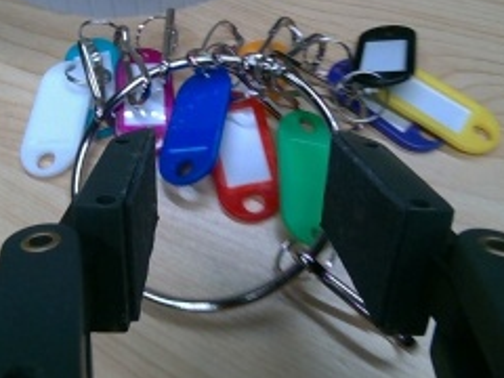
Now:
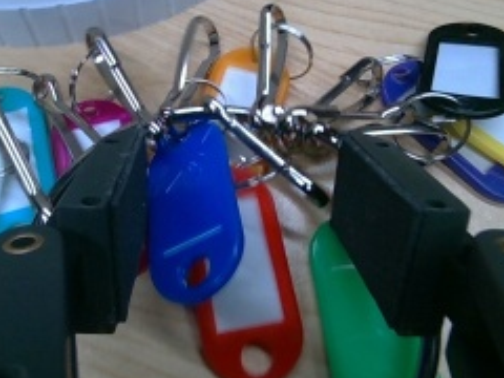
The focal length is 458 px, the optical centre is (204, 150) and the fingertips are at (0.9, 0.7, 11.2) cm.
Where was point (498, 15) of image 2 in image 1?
[440, 2]
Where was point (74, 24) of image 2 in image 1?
[141, 1]
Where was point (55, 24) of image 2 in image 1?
[129, 0]
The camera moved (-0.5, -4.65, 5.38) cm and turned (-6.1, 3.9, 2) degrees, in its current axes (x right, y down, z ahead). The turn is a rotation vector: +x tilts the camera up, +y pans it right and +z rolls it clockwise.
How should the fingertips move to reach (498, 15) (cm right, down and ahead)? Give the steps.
Same point in image 1: (440, 2)
Lens distortion: small
Corrected for the turn = (440, 2) rotated by (6.1, -3.9, -2) degrees = (404, -56)
Shift in x = 404 - 498 = -94 px
Pixels from centre = 404 - 204 = 200 px
Depth = (focal length × move right - pixels from centre × move ahead) / shift = (458 × (-0.5) - 200 × 5.38) / (-94) = (-229 - 1076) / (-94) = -1305 / (-94) = 13.9 cm
Right of the camera = (x - centre x) × depth / focal length = (498 - 204) × 13.9 / 458 = 8.9 cm
Down from the camera = (y - centre y) × depth / focal length = (15 - 150) × 13.9 / 458 = -4.1 cm
From the fingertips = (right, down, depth) - fingertips = (8.9, -4.1, 13.9) - (0.9, 0.7, 11.2) = (8.0, -4.8, 2.7) cm
Between the fingers? no
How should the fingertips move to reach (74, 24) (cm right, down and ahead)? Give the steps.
Same point in image 1: (141, 1)
Lens distortion: small
Corrected for the turn = (141, 1) rotated by (6.1, -3.9, -2) degrees = (99, -54)
Shift in y = -54 - 24 = -78 px
Pixels from centre = -54 - 150 = -204 px
Depth = (focal length × move down - pixels from centre × move ahead) / shift = (458 × (-4.65) - (-204) × 5.38) / (-78) = (-2129.7 - (-1097.52)) / (-78) = -1032.18 / (-78) = 13.2 cm
Right of the camera = (x - centre x) × depth / focal length = (74 - 204) × 13.2 / 458 = -3.7 cm
Down from the camera = (y - centre y) × depth / focal length = (24 - 150) × 13.2 / 458 = -3.6 cm
From the fingertips = (right, down, depth) - fingertips = (-3.7, -3.6, 13.2) - (0.9, 0.7, 11.2) = (-4.6, -4.3, 2.0) cm
Between the fingers? no
